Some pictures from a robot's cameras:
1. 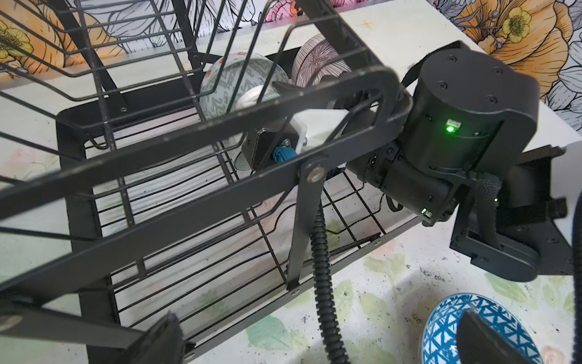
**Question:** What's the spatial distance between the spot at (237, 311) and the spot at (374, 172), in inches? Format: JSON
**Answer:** {"estimate_in": 7.7}

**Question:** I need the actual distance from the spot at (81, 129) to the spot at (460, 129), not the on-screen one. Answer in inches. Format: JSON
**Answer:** {"estimate_in": 15.7}

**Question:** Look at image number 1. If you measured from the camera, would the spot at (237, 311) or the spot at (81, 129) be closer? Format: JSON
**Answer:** {"estimate": "spot at (237, 311)"}

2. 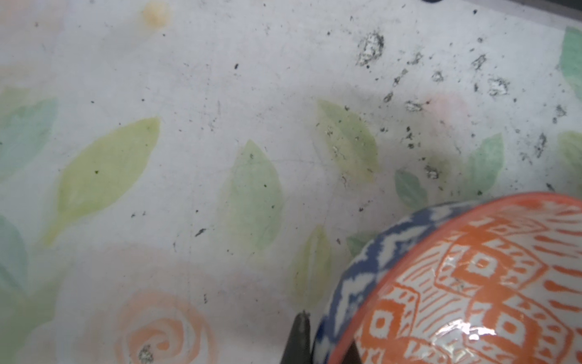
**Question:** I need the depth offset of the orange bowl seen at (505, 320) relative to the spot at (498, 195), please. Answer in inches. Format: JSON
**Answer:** {"estimate_in": -1.1}

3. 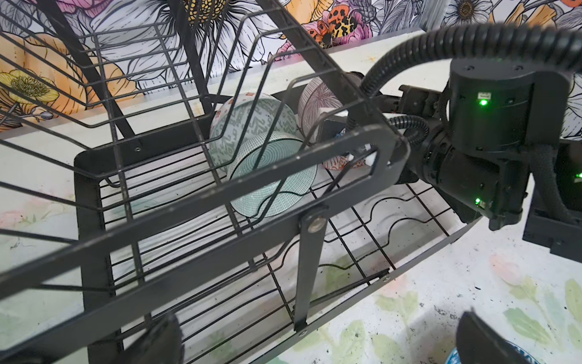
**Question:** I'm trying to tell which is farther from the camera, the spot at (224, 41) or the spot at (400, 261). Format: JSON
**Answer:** {"estimate": "spot at (224, 41)"}

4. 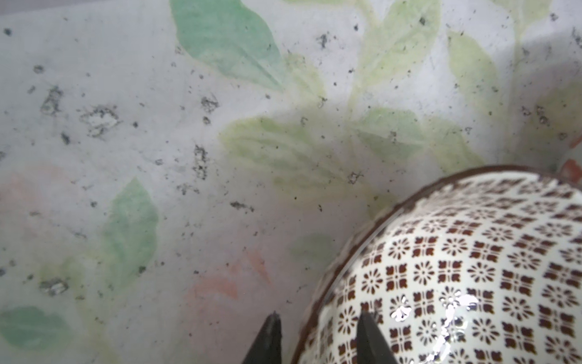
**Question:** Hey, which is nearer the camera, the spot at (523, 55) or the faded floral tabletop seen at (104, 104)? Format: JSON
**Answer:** {"estimate": "faded floral tabletop seen at (104, 104)"}

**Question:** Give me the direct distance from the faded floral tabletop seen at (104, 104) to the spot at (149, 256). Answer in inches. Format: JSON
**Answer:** {"estimate_in": 2.2}

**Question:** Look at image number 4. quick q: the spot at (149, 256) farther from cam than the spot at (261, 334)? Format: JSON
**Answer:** {"estimate": true}

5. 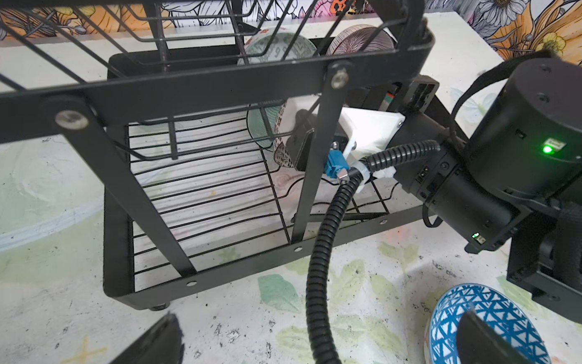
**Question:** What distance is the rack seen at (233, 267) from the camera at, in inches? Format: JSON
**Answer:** {"estimate_in": 10.7}

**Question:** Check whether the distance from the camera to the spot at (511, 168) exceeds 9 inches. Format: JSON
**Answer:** {"estimate": false}

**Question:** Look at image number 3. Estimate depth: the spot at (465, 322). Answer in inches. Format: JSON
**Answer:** {"estimate_in": 3.5}

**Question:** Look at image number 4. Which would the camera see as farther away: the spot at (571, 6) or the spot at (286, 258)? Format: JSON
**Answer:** {"estimate": "spot at (571, 6)"}

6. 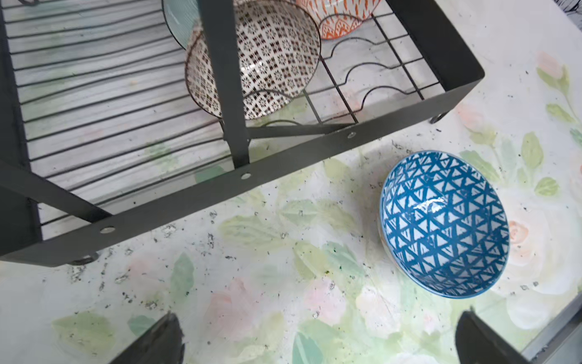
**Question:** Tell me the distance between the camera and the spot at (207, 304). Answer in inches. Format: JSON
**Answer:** {"estimate_in": 9.6}

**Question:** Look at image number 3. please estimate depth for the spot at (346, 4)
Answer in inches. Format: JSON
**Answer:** {"estimate_in": 22.9}

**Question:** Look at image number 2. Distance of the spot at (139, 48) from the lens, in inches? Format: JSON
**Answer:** {"estimate_in": 5.3}

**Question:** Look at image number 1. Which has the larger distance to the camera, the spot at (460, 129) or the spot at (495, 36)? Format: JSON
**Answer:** {"estimate": "spot at (495, 36)"}

